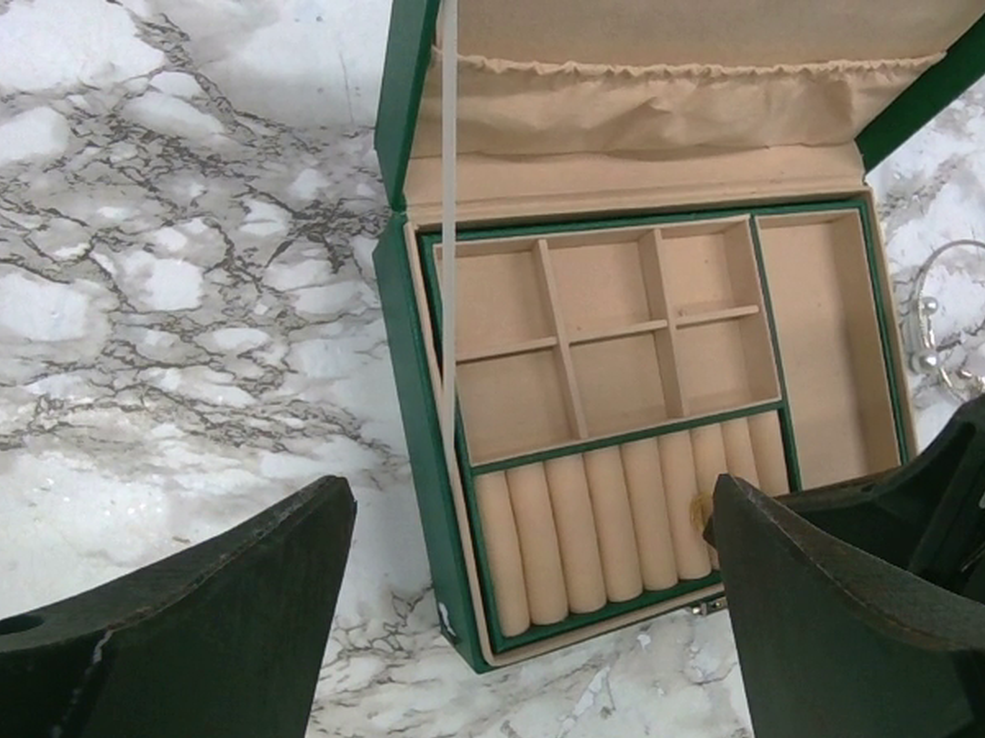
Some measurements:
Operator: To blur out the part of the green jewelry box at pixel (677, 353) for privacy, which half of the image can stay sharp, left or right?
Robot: left
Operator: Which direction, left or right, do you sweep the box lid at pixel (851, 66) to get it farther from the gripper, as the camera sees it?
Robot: right
